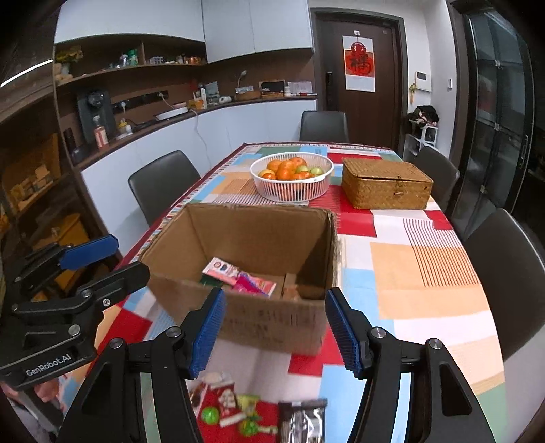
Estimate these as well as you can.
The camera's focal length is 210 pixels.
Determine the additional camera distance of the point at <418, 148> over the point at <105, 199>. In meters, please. About 0.84 m.
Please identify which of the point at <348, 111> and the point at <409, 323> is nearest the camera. The point at <409, 323>.
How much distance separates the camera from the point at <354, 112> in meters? About 1.96 m.
